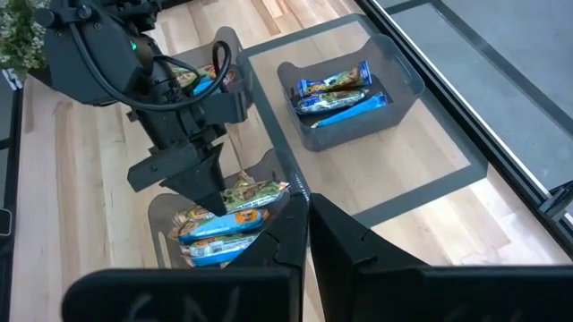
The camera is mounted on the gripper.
- depth to the spot at pixel (258, 228) (mm): 394
- the spot at pixel (410, 44) to the spot at pixel (96, 45) dist (mm): 525
- the spot at pixel (293, 222) depth from viewpoint (mm): 80
- 3D distance between the spot at pixel (293, 222) and the spot at pixel (116, 60) (mm): 208
- the spot at pixel (96, 45)-the spot at pixel (97, 151) closer to camera: spot at pixel (96, 45)
